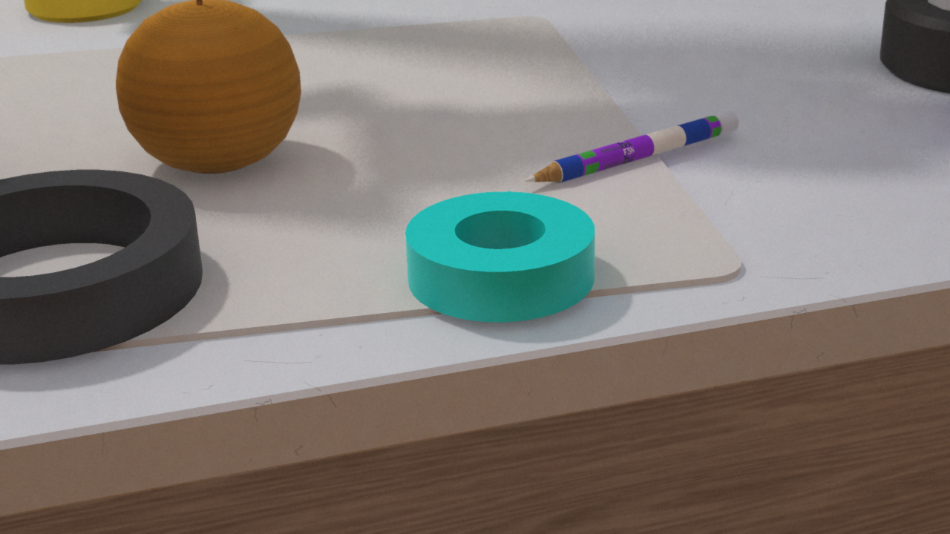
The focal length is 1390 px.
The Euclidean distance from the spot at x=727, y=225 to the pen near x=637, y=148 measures 65 mm.
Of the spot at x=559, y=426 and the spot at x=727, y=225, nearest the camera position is the spot at x=727, y=225.
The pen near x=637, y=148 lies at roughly 586 mm from the camera.
